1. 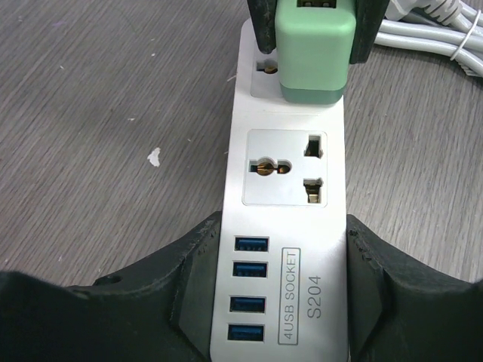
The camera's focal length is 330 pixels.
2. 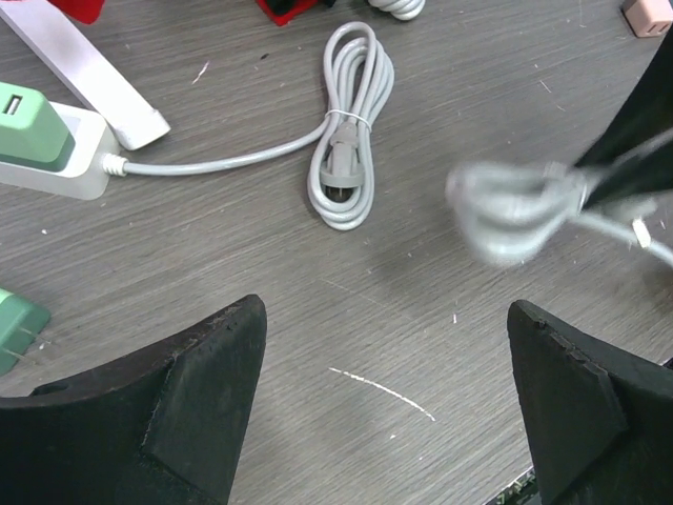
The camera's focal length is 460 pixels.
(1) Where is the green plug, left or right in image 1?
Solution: Right
